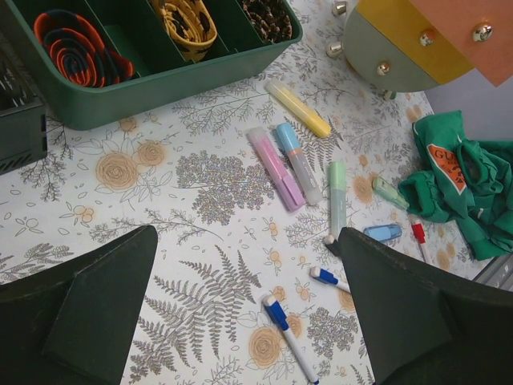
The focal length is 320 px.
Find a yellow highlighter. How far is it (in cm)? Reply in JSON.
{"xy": [275, 87], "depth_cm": 44.6}
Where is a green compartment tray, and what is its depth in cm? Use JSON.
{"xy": [131, 30], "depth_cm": 34.3}
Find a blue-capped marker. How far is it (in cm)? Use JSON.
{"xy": [271, 304], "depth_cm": 34.3}
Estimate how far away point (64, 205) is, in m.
0.28
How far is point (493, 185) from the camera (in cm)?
58.5
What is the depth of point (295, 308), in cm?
36.9
